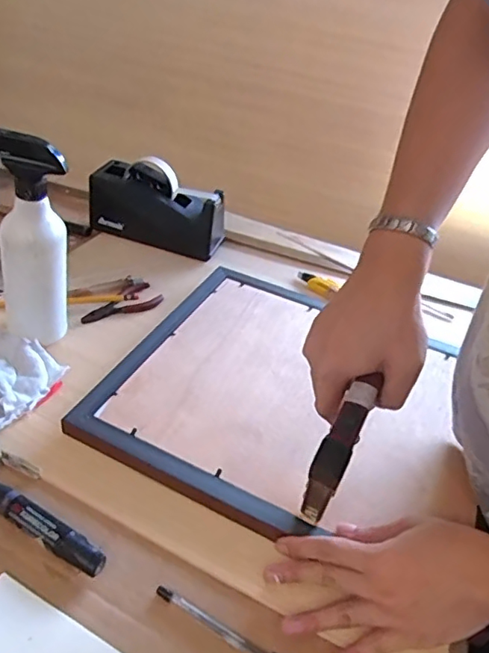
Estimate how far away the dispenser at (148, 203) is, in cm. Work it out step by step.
Endpoints: (88, 183), (224, 222)
Actual size ≈ 21.6 cm
Apparent size = √((224 − 88)² + (222 − 183)²) = 141 px
Focal length ≈ 540 px
Depth = focal length × actual size ÷ apparent size = 540 × 21.6 ÷ 141 = 82.7 cm
